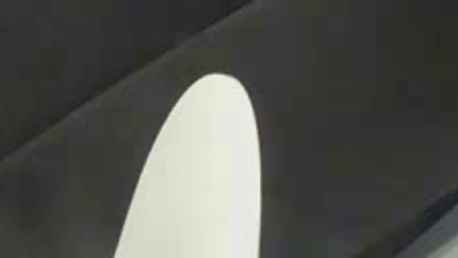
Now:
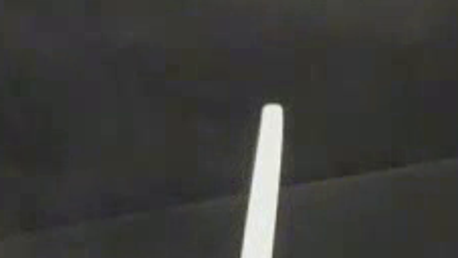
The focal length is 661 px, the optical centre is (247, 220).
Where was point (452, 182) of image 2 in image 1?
[234, 54]
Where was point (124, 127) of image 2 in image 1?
out of view
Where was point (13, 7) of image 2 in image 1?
out of view
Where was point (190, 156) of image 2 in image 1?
out of view
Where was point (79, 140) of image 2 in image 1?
out of view
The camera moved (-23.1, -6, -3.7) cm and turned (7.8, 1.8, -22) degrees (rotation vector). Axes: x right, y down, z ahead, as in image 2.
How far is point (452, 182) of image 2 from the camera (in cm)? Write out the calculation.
Match in image 1: (234, 54)
Lens distortion: too large to triangulate
Estimated depth ~ 80.0 cm
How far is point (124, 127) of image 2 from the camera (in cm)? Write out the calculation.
Match in image 1: out of view, so can't triangulate
Estimated depth ~ 75.3 cm
